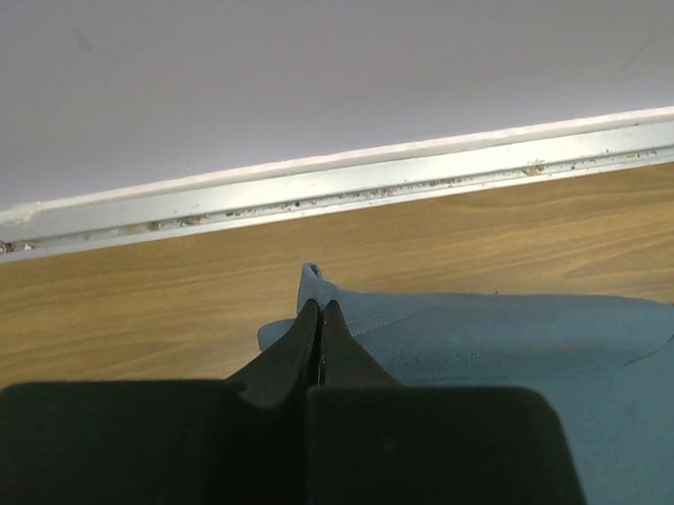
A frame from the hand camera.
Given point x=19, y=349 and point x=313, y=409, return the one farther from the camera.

point x=19, y=349

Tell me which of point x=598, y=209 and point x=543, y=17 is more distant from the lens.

point x=598, y=209

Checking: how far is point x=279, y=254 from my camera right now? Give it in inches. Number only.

12

